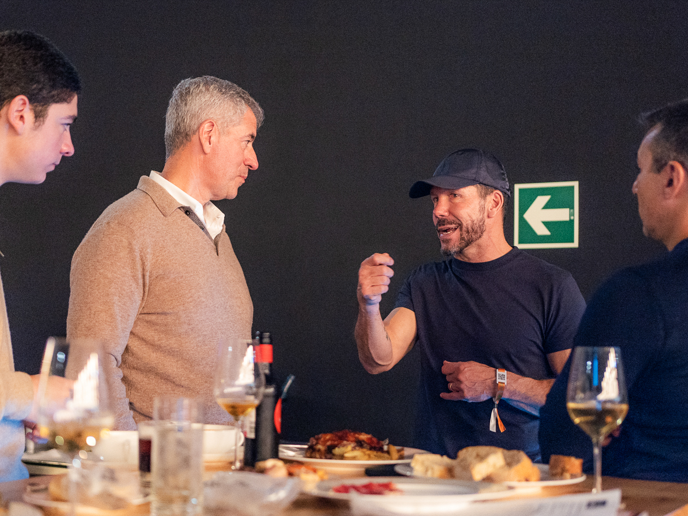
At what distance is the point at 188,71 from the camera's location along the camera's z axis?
14.4 ft

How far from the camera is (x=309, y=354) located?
399cm

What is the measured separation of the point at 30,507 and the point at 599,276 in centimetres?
267

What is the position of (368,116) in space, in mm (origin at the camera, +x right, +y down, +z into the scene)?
(103, -607, 3951)

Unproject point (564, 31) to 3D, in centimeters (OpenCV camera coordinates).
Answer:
(85, -87, 360)

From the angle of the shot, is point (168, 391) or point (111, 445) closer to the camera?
point (111, 445)

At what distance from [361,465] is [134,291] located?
99 cm

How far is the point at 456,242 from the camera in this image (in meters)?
2.86

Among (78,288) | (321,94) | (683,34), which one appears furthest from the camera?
(321,94)

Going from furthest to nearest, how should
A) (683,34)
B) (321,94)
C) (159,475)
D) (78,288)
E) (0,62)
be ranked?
1. (321,94)
2. (683,34)
3. (78,288)
4. (0,62)
5. (159,475)

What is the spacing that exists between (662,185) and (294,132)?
8.07 ft

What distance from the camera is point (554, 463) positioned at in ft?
5.14

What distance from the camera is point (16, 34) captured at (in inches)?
74.1

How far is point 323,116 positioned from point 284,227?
521 millimetres

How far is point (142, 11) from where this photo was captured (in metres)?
4.53

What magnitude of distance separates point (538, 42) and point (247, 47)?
1.37 meters

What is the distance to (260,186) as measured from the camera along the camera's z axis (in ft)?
13.7

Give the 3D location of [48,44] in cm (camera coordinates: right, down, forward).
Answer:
(-62, -45, 192)

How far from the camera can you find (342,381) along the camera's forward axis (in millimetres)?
3912

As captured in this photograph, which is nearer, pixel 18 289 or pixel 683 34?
pixel 683 34

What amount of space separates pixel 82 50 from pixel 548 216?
2566 mm

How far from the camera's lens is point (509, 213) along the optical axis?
3618 millimetres

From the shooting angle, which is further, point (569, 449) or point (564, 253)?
point (564, 253)
